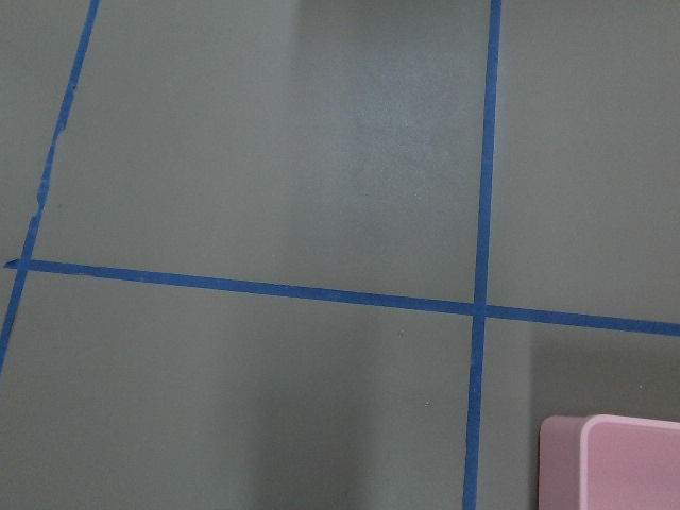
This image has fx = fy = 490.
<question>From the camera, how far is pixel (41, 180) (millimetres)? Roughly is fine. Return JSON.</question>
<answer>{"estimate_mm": 459}</answer>
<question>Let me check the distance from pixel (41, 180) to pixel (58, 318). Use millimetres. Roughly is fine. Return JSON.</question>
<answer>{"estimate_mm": 134}</answer>
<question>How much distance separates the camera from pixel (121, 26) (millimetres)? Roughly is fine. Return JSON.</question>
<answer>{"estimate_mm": 493}</answer>
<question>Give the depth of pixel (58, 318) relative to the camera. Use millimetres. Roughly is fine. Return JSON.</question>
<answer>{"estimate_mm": 428}</answer>
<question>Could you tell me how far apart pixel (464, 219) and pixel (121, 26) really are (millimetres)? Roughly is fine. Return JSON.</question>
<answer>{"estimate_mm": 390}</answer>
